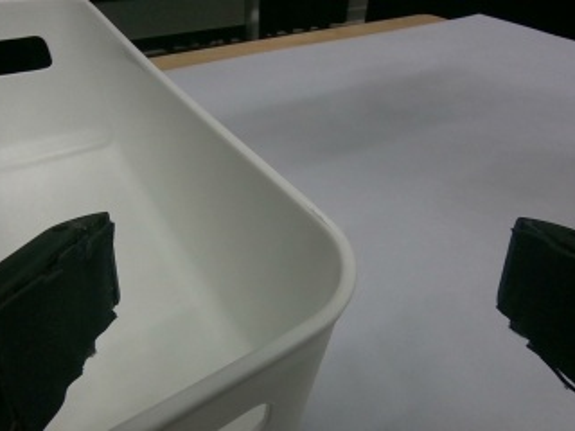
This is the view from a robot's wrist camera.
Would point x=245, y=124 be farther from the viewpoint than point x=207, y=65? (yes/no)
no
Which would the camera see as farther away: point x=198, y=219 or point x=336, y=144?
point x=336, y=144
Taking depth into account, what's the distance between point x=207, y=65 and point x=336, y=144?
0.198m
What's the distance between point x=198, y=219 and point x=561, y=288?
0.133m
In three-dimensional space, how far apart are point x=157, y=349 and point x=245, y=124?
0.207m
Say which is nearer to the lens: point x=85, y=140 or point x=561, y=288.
point x=561, y=288
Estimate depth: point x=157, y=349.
0.170m
